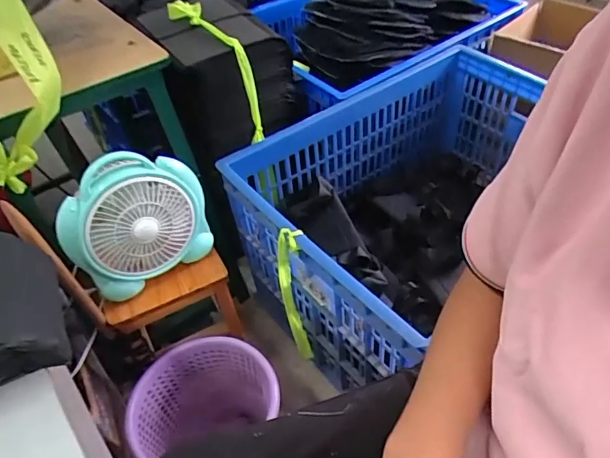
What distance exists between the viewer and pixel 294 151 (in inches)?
44.82

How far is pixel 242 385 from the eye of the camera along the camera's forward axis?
45.82 inches

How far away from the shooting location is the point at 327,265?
2.796 ft

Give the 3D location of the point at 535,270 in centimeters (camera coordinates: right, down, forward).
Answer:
(12.6, 2.3, 26.0)

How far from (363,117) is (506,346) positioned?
1.004 meters

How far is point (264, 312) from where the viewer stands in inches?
53.00

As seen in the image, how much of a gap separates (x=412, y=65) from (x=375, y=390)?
40.14 inches

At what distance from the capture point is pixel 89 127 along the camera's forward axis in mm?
1764

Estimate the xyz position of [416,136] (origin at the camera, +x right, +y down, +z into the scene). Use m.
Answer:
(0.330, -0.273, 1.424)

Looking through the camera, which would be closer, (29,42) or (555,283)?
(555,283)

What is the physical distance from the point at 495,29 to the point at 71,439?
1483 millimetres

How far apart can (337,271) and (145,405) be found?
0.462 m

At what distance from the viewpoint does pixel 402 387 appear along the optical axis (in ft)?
1.608

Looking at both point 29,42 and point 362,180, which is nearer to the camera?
point 29,42

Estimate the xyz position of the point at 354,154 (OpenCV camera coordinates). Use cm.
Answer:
(13.3, -20.0, 129.3)

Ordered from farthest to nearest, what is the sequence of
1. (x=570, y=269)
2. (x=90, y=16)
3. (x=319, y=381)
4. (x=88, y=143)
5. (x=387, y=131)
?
(x=88, y=143) > (x=387, y=131) > (x=319, y=381) > (x=90, y=16) > (x=570, y=269)

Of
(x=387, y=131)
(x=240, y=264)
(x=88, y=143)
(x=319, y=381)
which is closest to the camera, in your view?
(x=319, y=381)

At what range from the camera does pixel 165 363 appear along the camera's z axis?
97.7 cm

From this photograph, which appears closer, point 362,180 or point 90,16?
point 90,16

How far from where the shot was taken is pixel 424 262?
1180 millimetres

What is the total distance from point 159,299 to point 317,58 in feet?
2.770

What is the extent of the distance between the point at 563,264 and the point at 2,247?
54.0 centimetres

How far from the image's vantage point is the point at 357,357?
98.4cm
